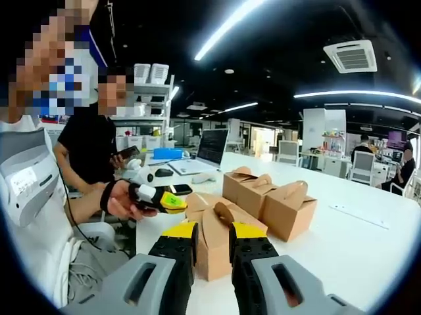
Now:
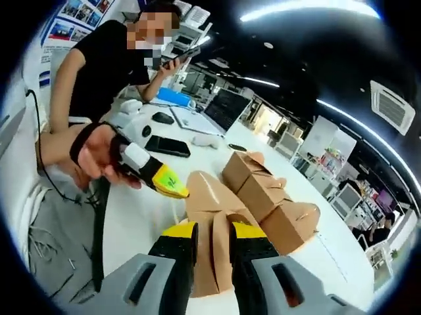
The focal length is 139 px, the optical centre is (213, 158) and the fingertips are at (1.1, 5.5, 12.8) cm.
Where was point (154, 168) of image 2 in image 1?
[161, 195]
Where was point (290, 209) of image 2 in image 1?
[277, 193]
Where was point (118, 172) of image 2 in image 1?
[139, 210]
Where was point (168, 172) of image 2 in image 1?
[170, 195]
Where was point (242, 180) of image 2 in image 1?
[235, 192]
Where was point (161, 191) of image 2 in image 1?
[169, 210]
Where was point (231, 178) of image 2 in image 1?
[229, 195]
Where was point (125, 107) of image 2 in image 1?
[130, 166]
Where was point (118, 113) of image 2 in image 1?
[126, 171]
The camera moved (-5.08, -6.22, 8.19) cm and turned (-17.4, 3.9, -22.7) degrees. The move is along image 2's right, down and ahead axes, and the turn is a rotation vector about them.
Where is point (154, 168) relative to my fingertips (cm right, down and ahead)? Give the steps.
Match in image 1: (161, 195)
Lens distortion: small
Corrected for the turn = (161, 195) rotated by (17.4, -3.9, 22.7) degrees = (149, 128)
Parallax in y = 128 − 168 = -40 px
Pixels from centre = 128 − 158 = -30 px
Depth = (focal length × move down − pixels from centre × move ahead) / parallax = (139 × (-6.22) − (-30) × 8.19) / (-40) = (-864.58 − (-245.7)) / (-40) = -618.88 / (-40) = 15.5 cm
Right of the camera ≈ -7.0 cm
Down from the camera ≈ 1.3 cm
Offset = (right, down, depth) − fingertips = (-7.0, 1.3, 15.5) − (1.1, 5.5, 12.8) = (-8.1, -4.2, 2.7) cm
Would the fingertips close on that exact spot? no
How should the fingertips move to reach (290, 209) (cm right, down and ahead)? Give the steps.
Match in image 1: (277, 193)
Lens distortion: large, but it mostly cancels out here
Corrected for the turn = (277, 193) rotated by (17.4, -3.9, 22.7) degrees = (254, 169)
Parallax in y = 169 − 209 = -40 px
Pixels from centre = 169 − 158 = 11 px
Depth = (focal length × move down − pixels from centre × move ahead) / parallax = (139 × (-6.22) − 11 × 8.19) / (-40) = (-864.58 − 90.09) / (-40) = -954.67 / (-40) = 23.9 cm
Right of the camera ≈ 15.8 cm
Down from the camera ≈ 10.6 cm
Offset = (right, down, depth) − fingertips = (15.8, 10.6, 23.9) − (1.1, 5.5, 12.8) = (14.7, 5.1, 11.1) cm
Would the fingertips close on that exact spot? no
